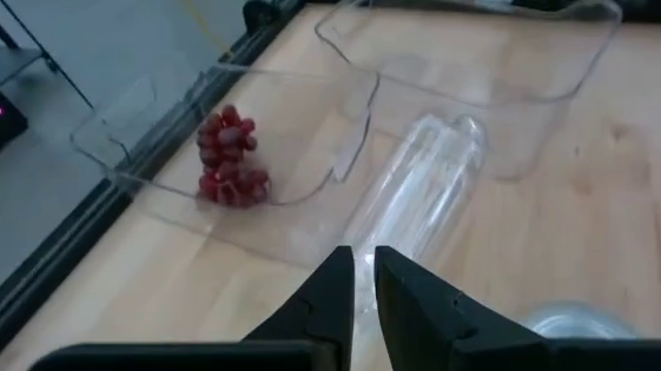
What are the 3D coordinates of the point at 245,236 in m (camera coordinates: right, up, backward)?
(-0.083, -0.050, -0.371)

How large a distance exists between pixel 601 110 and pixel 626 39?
0.498 ft

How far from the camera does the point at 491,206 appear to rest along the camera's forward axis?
1.166 feet

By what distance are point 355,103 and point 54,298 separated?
382 mm

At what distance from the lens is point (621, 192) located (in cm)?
34.7

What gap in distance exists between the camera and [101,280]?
35.9 centimetres

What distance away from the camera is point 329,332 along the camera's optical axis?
60mm

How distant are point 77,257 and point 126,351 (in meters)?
0.417

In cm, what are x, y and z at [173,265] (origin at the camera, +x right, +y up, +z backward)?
(-14.9, -7.6, -35.9)

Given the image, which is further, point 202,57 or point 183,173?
point 202,57

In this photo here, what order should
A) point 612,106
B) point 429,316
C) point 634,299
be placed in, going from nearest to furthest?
1. point 429,316
2. point 634,299
3. point 612,106

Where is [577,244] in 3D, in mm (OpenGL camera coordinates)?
(208, -50, -320)

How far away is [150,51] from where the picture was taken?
2.518 m

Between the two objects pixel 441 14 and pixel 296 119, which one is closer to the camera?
pixel 296 119

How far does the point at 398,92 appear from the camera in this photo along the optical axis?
1.586 ft

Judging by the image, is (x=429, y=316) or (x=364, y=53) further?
(x=364, y=53)

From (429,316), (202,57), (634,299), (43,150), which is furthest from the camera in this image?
(202,57)

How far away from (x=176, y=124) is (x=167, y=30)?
2607 mm

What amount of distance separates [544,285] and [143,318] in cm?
33.7

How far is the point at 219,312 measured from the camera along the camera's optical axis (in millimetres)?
322

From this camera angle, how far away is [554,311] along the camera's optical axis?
254mm

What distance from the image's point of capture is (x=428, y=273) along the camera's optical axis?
0.279 ft

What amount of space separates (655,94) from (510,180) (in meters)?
0.211
